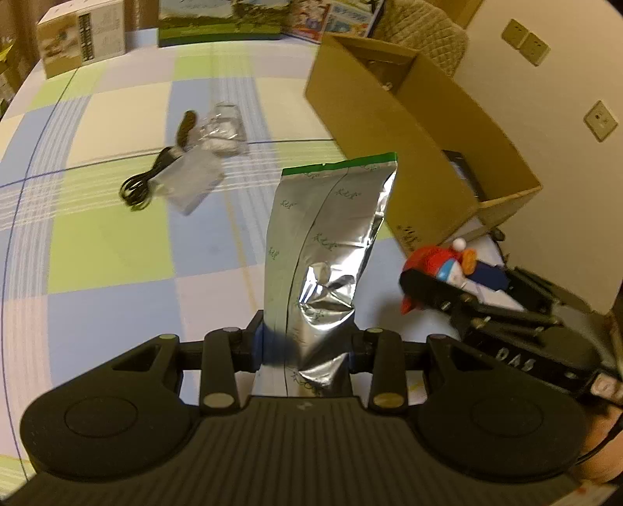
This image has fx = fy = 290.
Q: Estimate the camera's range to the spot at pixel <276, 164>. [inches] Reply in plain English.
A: Maybe 14 inches.
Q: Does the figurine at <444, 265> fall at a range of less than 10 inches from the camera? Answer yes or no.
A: Yes.
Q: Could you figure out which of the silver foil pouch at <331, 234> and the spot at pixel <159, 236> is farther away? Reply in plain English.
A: The more distant is the spot at pixel <159, 236>.
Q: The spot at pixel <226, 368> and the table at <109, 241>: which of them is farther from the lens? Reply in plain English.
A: The table at <109, 241> is the farther one.
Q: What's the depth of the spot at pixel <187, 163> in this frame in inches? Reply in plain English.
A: I'd estimate 12 inches.
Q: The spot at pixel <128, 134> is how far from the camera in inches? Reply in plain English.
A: It's about 13 inches away.
